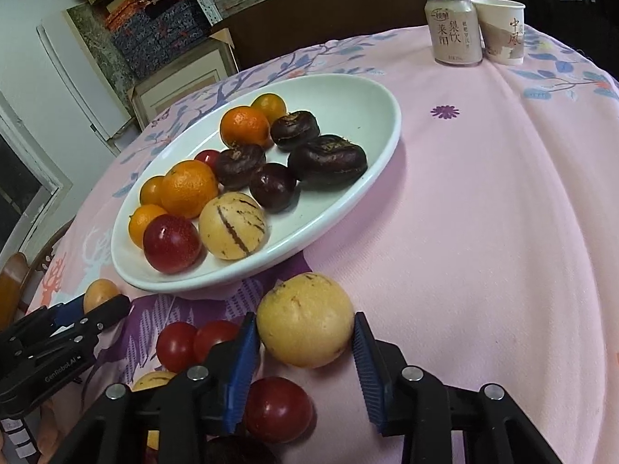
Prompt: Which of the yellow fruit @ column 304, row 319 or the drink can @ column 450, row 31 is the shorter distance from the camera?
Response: The yellow fruit

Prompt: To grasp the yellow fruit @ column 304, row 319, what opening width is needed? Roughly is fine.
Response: 41 millimeters

